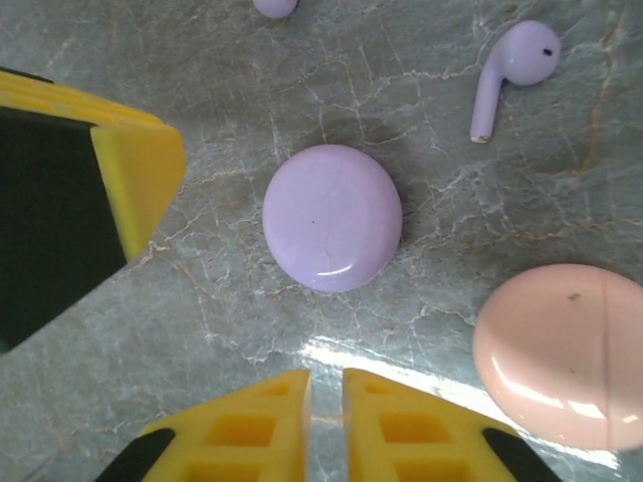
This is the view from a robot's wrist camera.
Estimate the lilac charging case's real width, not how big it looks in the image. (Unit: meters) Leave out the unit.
0.047
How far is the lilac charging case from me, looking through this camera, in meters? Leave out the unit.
0.123
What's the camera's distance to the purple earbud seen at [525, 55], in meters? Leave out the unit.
0.101
